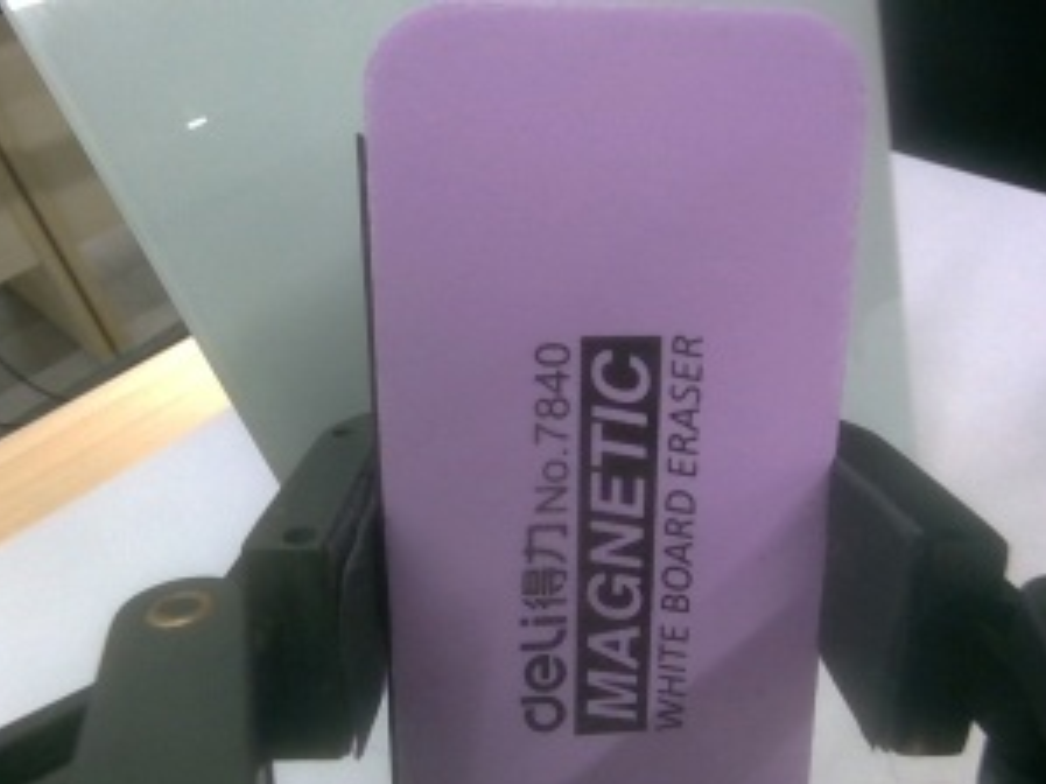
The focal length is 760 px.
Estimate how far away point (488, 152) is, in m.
0.07
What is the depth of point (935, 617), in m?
0.07
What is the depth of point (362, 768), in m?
0.26
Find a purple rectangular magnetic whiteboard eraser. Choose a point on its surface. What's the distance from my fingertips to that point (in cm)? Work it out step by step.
Where the fingertips would meet: at (586, 463), depth ≈ 11.2 cm
Purple rectangular magnetic whiteboard eraser: at (617, 148), depth ≈ 7.5 cm
Forward = object depth - fingertip depth = 7.5 - 11.2 = -3.7 cm
Right of the fingertips ≈ -0.1 cm
Down from the fingertips ≈ -3.3 cm
Total distance = sqrt(forward^2 + right^2 + down^2) = sqrt((-3.7)^2 + (-0.1)^2 + (-3.3)^2) = 5.0 cm
